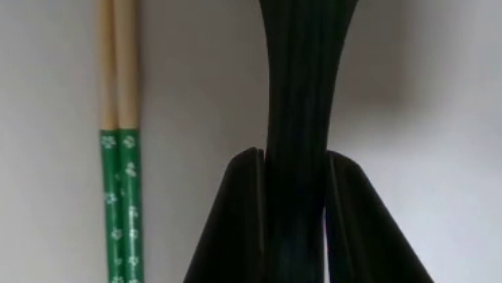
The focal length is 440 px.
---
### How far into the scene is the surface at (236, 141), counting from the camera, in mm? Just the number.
177

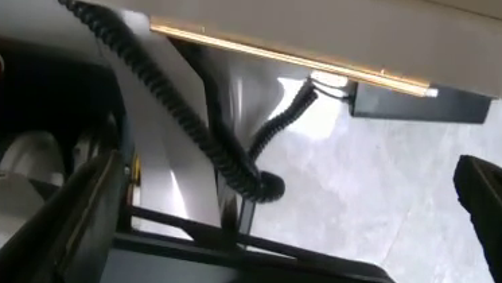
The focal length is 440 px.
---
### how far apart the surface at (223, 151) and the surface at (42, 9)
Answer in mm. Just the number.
231

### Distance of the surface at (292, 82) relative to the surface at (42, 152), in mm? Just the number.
420

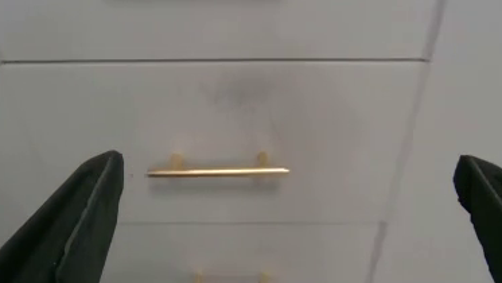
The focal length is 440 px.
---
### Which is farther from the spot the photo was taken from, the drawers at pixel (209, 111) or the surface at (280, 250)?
surface at (280, 250)

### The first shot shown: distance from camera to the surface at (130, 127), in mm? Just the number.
170

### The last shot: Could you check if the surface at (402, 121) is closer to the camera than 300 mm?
no

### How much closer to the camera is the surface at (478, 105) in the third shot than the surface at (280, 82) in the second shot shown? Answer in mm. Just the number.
260

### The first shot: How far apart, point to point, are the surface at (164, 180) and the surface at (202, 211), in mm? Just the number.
20

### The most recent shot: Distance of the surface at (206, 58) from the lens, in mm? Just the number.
422

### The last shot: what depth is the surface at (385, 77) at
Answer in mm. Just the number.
439

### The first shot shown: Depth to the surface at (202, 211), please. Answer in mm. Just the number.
183

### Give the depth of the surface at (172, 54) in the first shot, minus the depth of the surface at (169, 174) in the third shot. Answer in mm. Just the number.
-322

